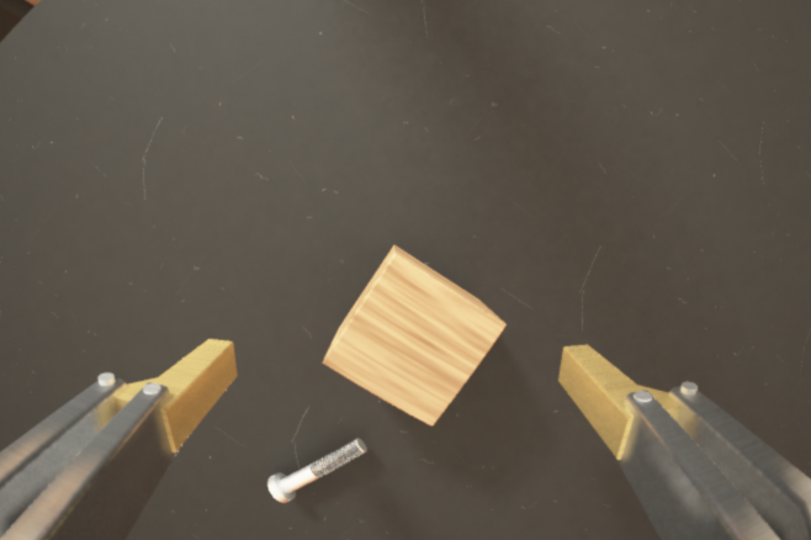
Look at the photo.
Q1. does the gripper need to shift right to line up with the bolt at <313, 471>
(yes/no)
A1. No

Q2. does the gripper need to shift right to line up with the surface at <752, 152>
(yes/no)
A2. Yes

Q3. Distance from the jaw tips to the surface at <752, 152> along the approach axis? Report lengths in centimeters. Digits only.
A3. 7

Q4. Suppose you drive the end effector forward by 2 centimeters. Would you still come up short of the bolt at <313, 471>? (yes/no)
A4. Yes

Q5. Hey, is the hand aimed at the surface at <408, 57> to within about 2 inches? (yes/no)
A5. No

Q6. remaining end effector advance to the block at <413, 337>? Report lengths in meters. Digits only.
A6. 0.01

